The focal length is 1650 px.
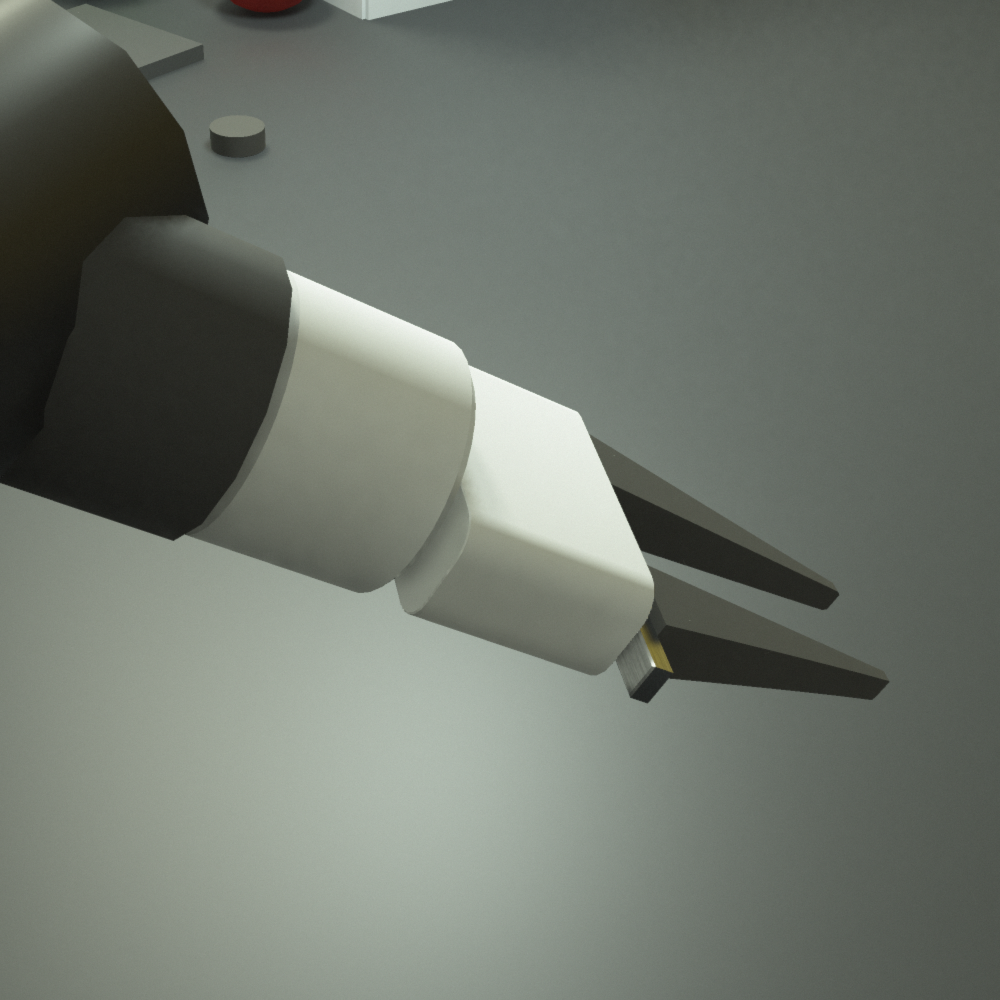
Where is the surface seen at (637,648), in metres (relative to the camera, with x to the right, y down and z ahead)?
(0.031, 0.033, 0.371)

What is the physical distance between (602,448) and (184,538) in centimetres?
24.8

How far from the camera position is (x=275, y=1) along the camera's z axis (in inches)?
42.54

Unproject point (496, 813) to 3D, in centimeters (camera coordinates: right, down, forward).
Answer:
(-0.1, 9.9, 52.2)

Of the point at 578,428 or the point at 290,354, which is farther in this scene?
the point at 578,428

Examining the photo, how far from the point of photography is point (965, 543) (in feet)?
2.129

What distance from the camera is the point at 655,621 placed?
1.244ft

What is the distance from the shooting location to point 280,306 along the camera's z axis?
1.105ft

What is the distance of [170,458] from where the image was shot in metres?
0.327

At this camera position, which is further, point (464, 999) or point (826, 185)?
point (826, 185)

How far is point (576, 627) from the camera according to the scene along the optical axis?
1.206 ft

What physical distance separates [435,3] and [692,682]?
2.282ft

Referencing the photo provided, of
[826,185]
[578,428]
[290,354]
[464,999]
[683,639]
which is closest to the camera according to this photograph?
[290,354]

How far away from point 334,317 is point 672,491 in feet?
0.426

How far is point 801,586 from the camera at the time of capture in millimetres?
457

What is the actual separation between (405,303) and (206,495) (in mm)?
463

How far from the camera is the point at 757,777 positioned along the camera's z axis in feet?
1.771
